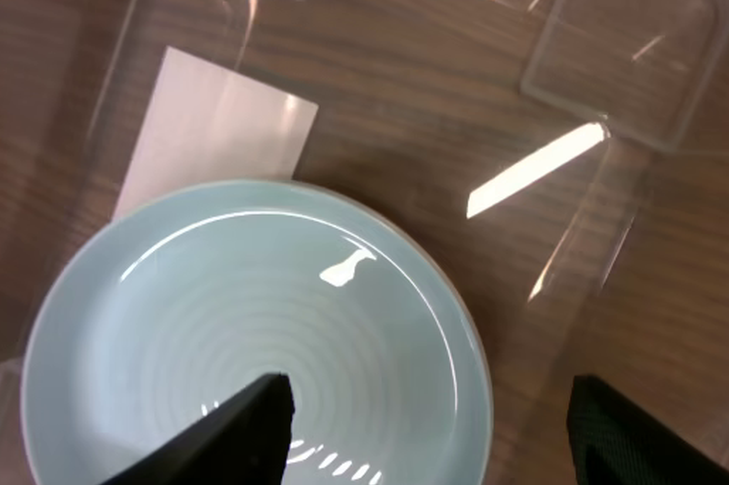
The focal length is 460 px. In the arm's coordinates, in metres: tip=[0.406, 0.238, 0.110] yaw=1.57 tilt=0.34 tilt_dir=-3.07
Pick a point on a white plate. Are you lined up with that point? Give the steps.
White plate: at (254, 278)
Going straight down, the gripper lands at: (429, 300)
Error right in the picture ≈ -0.073 m
Error up in the picture ≈ 0.006 m
Picture right, in the arm's axes = (cos(yaw), sin(yaw)) = (cos(1.57), sin(1.57)) = (0.001, 1.000)
Picture up, in the arm's axes = (-sin(yaw), cos(yaw)) = (-1.000, 0.001)
Move = error right · picture right + error up · picture up = -0.073 · (0.001, 1.000) + 0.006 · (-1.000, 0.001) = (-0.006, -0.073) m
Target = tip + move = (0.406, 0.238) + (-0.006, -0.073) = (0.400, 0.165) m
Distance to move = √((-0.006)² + (-0.073)²) = 0.073 m
Lined up (within 0.02 m)? 0.073 ≥ 0.02, so no
